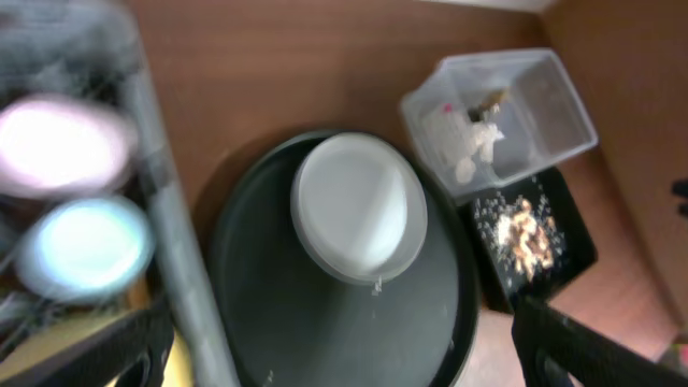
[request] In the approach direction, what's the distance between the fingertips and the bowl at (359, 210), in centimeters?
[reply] 33
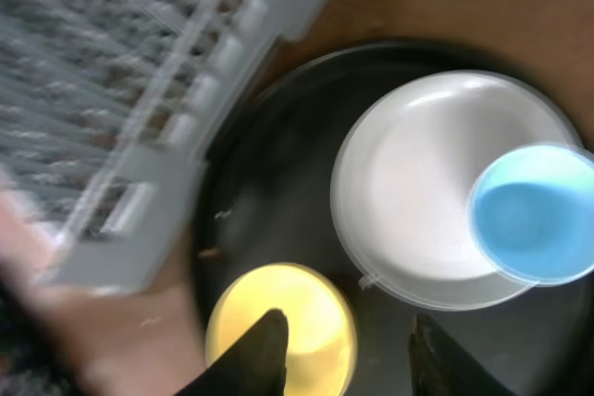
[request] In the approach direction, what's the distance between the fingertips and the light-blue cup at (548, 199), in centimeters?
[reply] 16
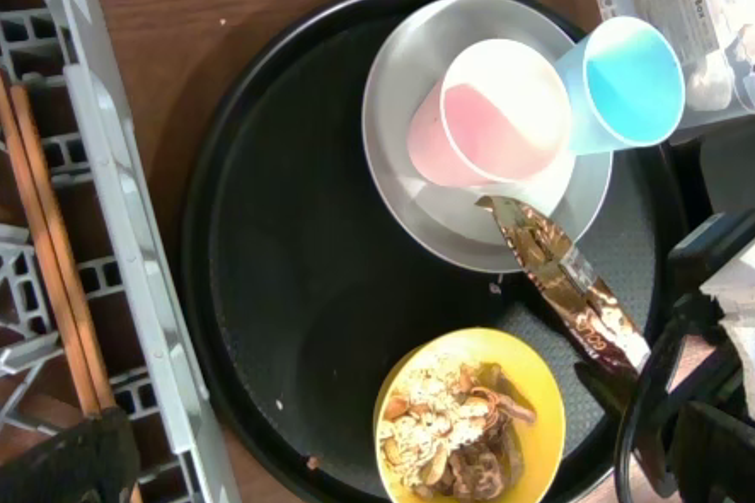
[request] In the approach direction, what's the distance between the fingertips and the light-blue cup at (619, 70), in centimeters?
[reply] 30
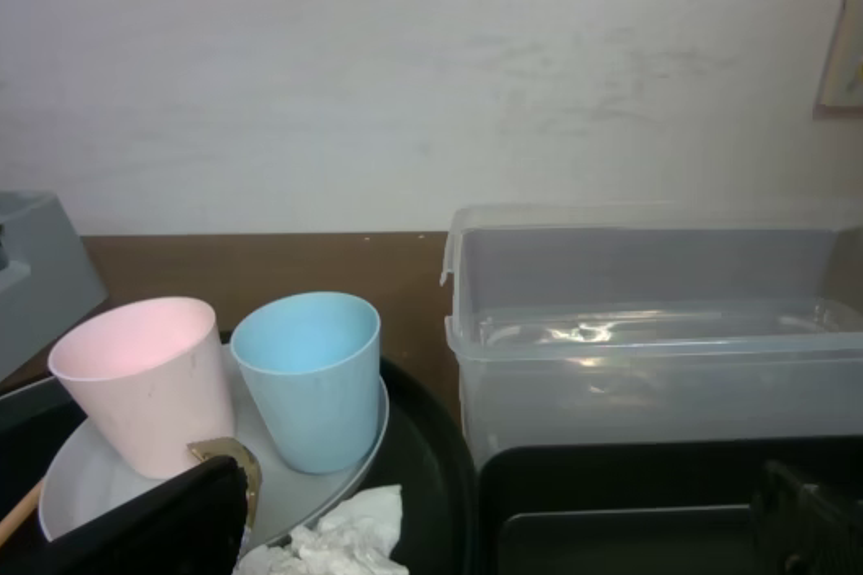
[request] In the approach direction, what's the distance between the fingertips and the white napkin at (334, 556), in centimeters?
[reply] 9
